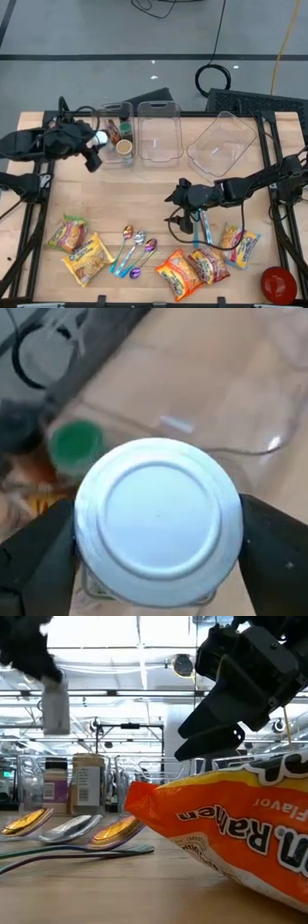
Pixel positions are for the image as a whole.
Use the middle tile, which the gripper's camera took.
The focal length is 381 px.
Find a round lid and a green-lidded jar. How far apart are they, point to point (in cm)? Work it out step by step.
Round lid: at (157, 520), depth ≈ 9.3 cm
Green-lidded jar: at (76, 444), depth ≈ 28.9 cm
Gap in the image plane ≈ 4.4 cm
Depth gap = 28.9 - 9.3 = 19.6 cm
Distance = sqrt(gap in the image plane^2 + depth gap^2) = sqrt(4.4^2 + 19.6^2) = 20.1 cm
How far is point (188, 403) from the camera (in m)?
0.43
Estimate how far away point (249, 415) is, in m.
0.41
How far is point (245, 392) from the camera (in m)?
0.42
